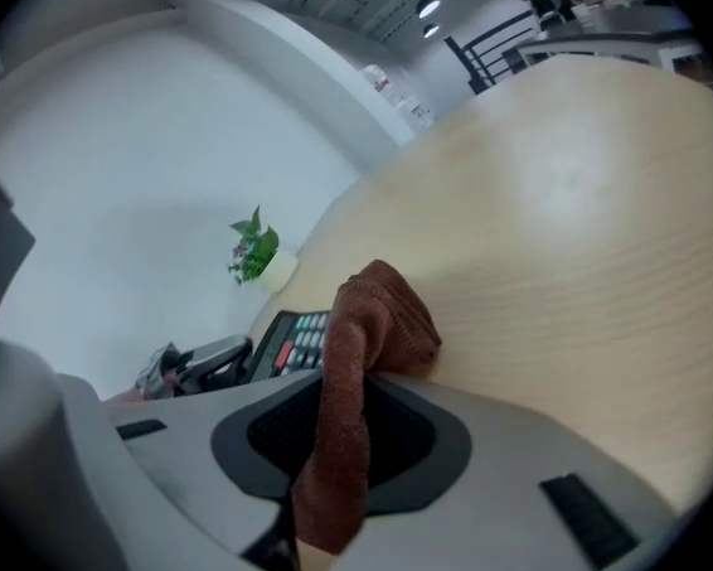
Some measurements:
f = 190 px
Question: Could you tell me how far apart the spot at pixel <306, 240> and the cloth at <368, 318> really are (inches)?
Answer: 26.1 inches

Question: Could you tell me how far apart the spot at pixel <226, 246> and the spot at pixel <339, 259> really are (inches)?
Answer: 17.8 inches

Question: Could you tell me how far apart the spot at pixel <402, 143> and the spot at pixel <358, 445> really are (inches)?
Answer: 54.5 inches

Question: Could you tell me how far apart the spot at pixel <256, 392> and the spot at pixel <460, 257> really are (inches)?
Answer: 6.5 inches

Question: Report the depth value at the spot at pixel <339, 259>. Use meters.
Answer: 0.342 meters

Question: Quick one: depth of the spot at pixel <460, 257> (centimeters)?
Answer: 14.7 centimeters

